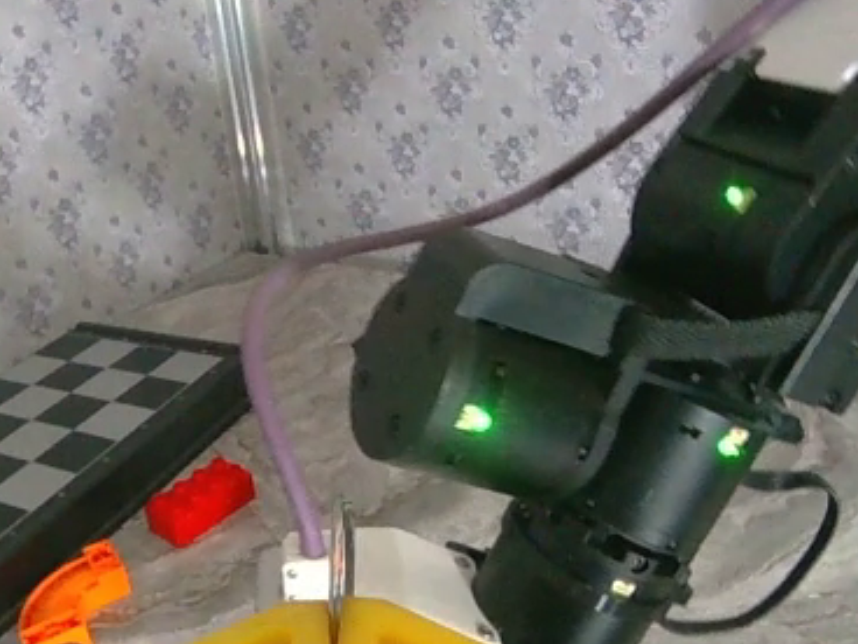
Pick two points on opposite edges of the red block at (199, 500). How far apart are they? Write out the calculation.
True size ≈ 6.8 cm
Opposite edges: (153, 533), (245, 469)
Apparent size = sqrt((245 - 153)^2 + (533 - 469)^2) = 112 px
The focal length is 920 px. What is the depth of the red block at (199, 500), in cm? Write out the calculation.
Depth = focal length * true size / apparent size = 920 * 6.8 / 112 = 55.9 cm
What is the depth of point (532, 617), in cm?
28.1
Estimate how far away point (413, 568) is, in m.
0.316
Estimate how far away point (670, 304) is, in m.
0.259
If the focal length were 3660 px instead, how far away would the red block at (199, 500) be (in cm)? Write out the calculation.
Depth = focal length * true size / apparent size = 3660 * 6.8 / 112 = 222.2 cm
